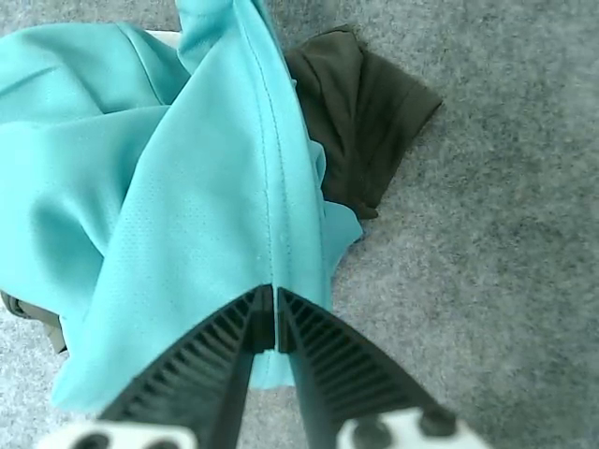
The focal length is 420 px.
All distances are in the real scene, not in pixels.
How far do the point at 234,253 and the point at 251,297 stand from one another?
2.2cm

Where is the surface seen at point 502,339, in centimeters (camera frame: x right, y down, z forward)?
(12.2, 6.8, 25.4)

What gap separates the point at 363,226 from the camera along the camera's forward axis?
0.26 meters

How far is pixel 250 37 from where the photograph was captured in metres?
0.17

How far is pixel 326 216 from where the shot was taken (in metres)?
0.19

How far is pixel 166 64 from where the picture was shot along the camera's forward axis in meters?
0.20

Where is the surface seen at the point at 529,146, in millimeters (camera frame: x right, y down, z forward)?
(134, -46, 246)

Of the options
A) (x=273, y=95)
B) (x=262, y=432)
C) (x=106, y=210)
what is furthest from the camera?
(x=262, y=432)

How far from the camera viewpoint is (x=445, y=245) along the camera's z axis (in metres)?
0.26

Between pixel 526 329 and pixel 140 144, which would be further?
pixel 526 329

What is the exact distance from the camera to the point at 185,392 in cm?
8.4

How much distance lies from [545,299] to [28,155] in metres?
0.27

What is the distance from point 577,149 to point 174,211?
22.9 cm

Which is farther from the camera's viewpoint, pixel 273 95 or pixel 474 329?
pixel 474 329

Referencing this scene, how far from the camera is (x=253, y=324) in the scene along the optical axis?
0.362 ft

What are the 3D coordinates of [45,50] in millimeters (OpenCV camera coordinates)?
(-104, -72, 174)

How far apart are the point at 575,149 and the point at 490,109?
0.05 m

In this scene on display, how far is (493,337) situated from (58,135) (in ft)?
0.81

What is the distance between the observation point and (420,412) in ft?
0.26

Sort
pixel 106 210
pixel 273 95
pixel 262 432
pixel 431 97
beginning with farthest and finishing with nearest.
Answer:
pixel 262 432
pixel 431 97
pixel 273 95
pixel 106 210

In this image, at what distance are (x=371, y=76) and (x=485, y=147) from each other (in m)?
0.08

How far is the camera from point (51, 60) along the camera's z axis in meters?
0.17

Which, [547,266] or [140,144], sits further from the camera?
[547,266]
